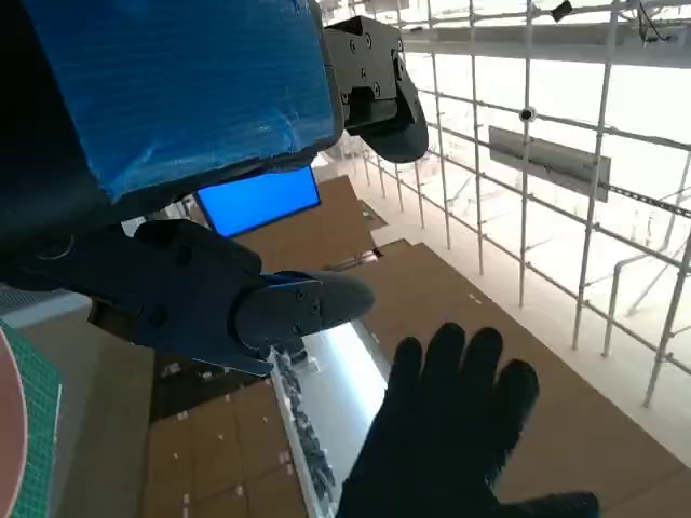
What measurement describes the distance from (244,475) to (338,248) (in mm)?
1932

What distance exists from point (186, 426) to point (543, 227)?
113.79 inches

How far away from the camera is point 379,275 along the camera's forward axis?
139.33 inches

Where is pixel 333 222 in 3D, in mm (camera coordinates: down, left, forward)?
(-323, 92, 3520)

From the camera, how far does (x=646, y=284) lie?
265.1 centimetres

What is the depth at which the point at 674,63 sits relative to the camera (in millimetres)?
2016

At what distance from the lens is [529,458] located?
2.09m

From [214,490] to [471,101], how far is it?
3.33 m

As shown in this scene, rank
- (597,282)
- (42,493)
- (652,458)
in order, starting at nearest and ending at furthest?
1. (42,493)
2. (652,458)
3. (597,282)

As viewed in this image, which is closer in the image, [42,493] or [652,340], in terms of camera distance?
[42,493]

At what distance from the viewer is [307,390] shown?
2.88m

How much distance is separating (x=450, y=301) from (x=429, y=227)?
1505 millimetres

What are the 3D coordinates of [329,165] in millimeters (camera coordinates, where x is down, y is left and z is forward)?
(-1174, 176, 5177)

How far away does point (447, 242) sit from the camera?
165.67 inches

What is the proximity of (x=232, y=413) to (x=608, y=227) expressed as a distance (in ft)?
8.83

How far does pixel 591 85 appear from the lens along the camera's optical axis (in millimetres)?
2557

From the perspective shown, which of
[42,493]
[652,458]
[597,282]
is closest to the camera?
[42,493]

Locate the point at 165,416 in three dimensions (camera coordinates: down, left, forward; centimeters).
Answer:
(91.6, 105.9, 249.6)

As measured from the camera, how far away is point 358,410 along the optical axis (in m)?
2.70

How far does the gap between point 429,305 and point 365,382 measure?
0.74 metres

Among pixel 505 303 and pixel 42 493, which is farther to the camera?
pixel 505 303

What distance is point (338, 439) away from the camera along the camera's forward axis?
2532mm

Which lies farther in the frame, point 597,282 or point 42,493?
point 597,282
